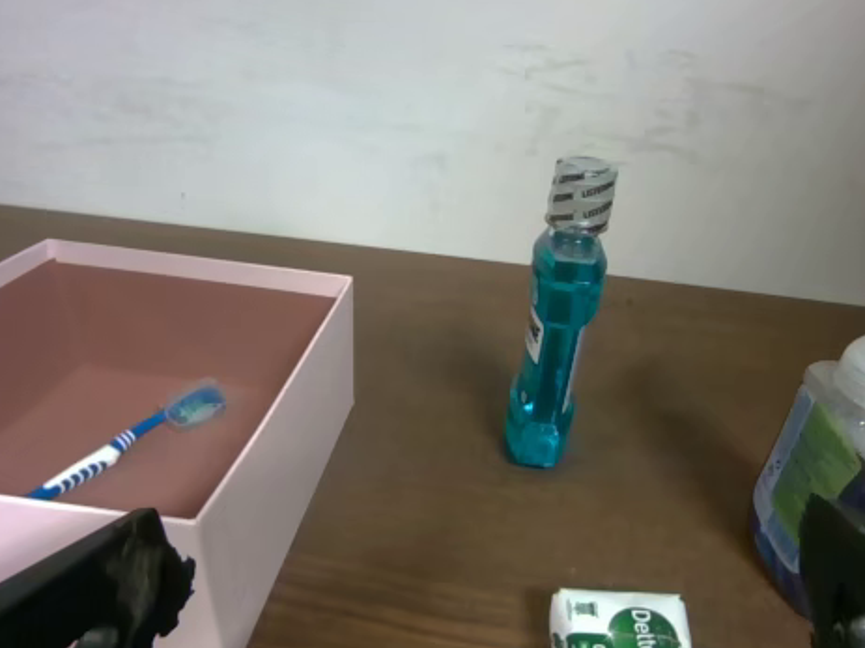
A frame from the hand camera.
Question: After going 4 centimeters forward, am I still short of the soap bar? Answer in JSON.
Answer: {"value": true}

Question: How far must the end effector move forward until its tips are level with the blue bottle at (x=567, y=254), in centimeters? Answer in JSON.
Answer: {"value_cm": 21.4}

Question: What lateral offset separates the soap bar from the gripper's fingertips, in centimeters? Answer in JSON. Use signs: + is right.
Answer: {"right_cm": 5.7}

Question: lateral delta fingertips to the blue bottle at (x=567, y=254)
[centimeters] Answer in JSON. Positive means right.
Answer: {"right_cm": 5.1}

